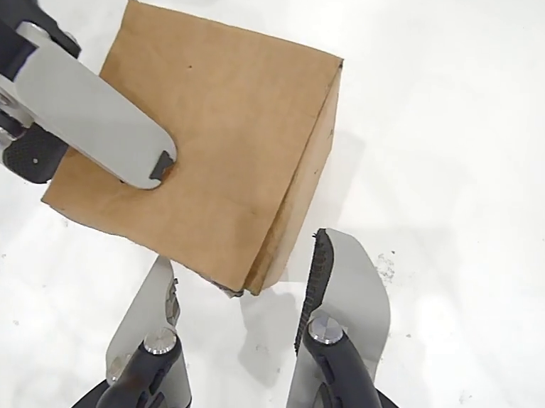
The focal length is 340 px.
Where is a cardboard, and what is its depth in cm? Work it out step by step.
Pixel: (246, 106)
Edge pixels: (155, 251), (251, 31)
Apparent size = sqrt((251 - 155)**2 + (251 - 31)**2) = 240 px
Physical size ~ 8.2 cm
Distance = focal length * physical size / apparent size = 340 * 8.2 / 240 = 11.6 cm
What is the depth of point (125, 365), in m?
0.085
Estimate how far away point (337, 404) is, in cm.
7.1
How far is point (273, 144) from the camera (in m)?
0.112
